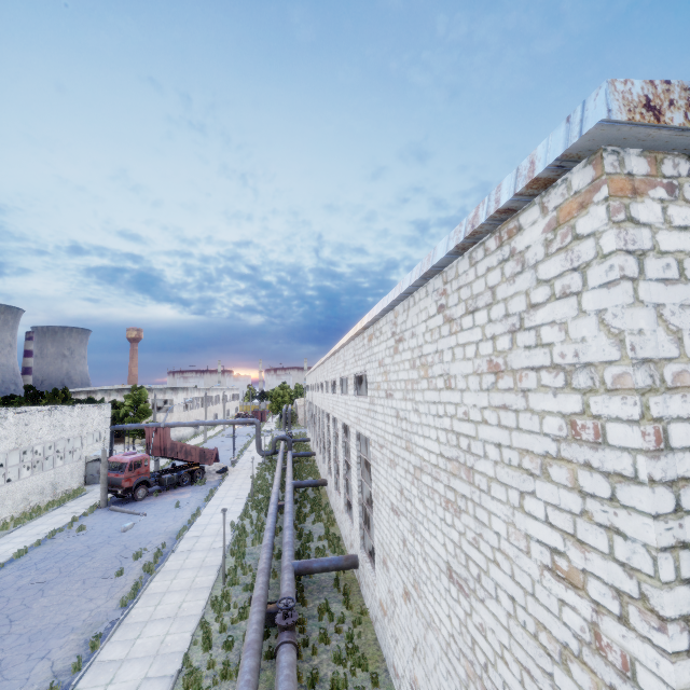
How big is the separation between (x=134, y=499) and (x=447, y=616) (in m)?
30.2

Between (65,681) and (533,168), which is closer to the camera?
(533,168)

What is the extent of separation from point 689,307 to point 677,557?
213cm

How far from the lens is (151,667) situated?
1129 cm

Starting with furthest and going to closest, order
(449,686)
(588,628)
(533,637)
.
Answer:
(449,686)
(533,637)
(588,628)

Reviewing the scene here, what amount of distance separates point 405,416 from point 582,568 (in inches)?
212

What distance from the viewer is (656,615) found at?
279 centimetres

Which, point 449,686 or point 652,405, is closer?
point 652,405

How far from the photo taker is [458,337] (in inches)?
235

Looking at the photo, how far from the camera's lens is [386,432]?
10.6 meters

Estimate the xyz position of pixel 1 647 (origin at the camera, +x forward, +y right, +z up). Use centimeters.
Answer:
(1248, -1243, -1094)

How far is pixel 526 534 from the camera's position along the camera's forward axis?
4320 mm

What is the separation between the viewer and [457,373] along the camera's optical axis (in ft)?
19.8

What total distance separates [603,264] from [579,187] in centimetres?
87

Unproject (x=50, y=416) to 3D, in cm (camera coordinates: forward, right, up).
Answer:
(2978, -2545, -619)

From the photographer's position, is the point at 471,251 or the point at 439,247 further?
the point at 439,247

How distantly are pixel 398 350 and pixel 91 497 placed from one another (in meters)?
34.7

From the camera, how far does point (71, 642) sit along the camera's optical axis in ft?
41.4

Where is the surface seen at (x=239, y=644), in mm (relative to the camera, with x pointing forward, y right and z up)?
(12203, -3718, -10582)

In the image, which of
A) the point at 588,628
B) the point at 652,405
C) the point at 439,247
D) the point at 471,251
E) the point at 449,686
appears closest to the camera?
the point at 652,405

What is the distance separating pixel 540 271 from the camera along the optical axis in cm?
400

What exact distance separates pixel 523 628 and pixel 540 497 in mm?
1856

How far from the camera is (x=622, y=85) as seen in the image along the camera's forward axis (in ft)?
9.62
